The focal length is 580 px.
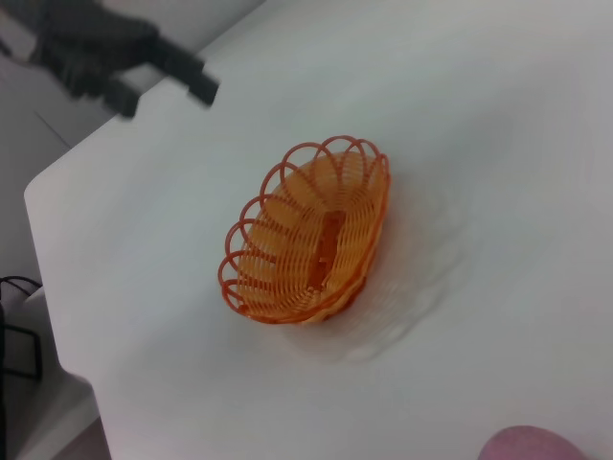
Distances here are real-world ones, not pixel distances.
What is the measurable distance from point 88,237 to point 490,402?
48.8cm

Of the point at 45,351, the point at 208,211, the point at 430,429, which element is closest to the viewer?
the point at 430,429

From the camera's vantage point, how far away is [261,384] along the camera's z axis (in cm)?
42.9

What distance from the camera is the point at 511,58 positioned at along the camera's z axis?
1.689 ft

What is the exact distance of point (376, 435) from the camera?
0.364 meters

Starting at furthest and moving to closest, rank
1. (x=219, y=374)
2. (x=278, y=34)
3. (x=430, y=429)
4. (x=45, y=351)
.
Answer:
(x=45, y=351), (x=278, y=34), (x=219, y=374), (x=430, y=429)

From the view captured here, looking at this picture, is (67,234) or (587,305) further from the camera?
(67,234)

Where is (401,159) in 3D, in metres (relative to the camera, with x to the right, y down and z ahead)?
(0.077, -0.062, 0.501)

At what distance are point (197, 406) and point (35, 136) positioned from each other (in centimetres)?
75.8

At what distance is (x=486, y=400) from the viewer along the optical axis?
13.68 inches

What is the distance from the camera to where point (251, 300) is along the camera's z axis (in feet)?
1.457

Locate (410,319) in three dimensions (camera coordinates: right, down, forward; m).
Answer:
(0.068, 0.061, 0.404)

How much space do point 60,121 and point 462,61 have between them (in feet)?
2.455

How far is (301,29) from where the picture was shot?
29.04 inches

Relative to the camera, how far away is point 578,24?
50.5 cm

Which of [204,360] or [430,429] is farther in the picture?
[204,360]

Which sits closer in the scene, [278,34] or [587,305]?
[587,305]

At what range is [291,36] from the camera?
2.415ft

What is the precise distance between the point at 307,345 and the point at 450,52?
31.8 centimetres

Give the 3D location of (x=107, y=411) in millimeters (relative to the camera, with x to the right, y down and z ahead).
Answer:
(-170, 149, 485)

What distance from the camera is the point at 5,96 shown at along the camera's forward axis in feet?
3.155

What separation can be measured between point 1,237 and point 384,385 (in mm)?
963

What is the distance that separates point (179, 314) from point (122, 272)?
0.112 metres
